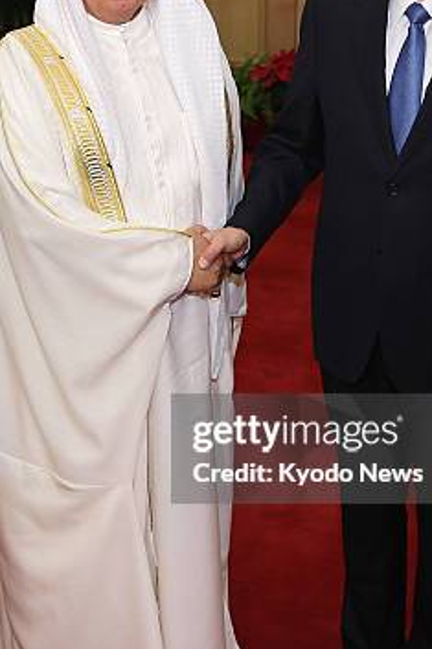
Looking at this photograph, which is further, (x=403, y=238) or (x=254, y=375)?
(x=254, y=375)

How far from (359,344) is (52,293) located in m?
0.52

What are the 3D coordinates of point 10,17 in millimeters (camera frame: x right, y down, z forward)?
(-940, -1401, 6948)

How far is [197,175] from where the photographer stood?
260 centimetres

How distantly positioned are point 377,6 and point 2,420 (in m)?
0.94

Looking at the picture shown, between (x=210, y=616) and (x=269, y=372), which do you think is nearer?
(x=210, y=616)

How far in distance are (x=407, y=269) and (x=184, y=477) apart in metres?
0.53

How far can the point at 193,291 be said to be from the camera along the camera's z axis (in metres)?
2.50

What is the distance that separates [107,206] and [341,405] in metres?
0.55

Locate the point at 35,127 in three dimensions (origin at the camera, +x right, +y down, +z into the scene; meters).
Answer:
(-0.29, -0.32, 2.46)

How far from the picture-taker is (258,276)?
18.1 ft

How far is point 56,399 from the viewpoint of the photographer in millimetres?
2557

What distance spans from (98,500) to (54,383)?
215mm

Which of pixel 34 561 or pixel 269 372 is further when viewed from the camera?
pixel 269 372

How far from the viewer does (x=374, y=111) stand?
97.4 inches

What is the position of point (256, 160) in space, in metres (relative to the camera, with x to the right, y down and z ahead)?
(0.07, -0.29, 2.74)

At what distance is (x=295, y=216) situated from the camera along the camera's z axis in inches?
246

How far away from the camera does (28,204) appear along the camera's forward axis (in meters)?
2.43

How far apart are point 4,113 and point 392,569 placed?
1.07 metres

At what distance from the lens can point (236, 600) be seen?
129 inches

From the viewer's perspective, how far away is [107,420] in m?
2.53
